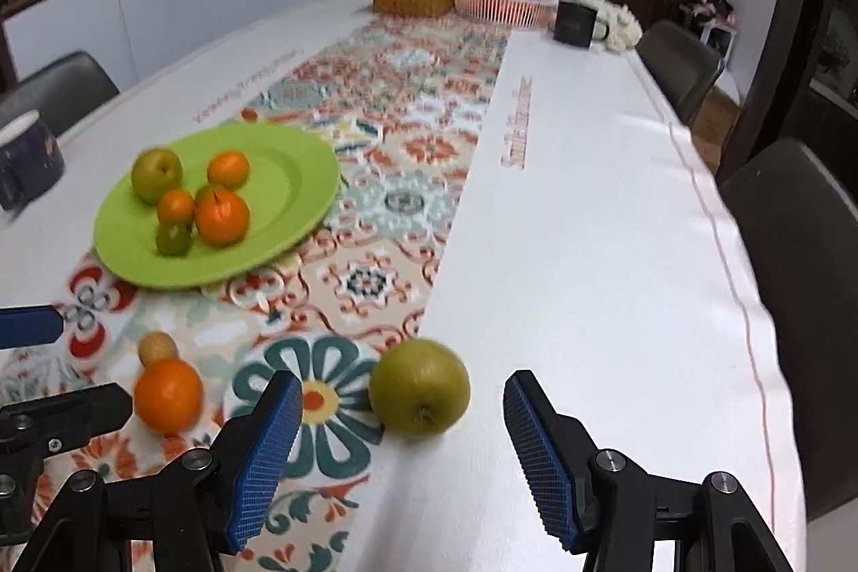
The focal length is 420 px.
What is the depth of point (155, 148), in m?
0.30
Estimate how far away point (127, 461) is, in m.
0.18
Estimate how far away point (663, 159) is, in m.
0.42
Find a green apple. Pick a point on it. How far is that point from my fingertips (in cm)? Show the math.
Where the fingertips would meet: pixel (406, 381), depth ≈ 12.9 cm
Green apple: pixel (417, 391), depth ≈ 17.9 cm
Forward = object depth - fingertip depth = 17.9 - 12.9 = 5.0 cm
Right of the fingertips ≈ 0.5 cm
Down from the fingertips ≈ 1.9 cm
Total distance = sqrt(forward^2 + right^2 + down^2) = sqrt(5.0^2 + 0.5^2 + 1.9^2) = 5.4 cm
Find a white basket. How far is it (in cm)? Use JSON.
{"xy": [515, 5], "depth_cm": 76.6}
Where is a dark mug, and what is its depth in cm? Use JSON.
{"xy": [575, 20], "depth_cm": 69.3}
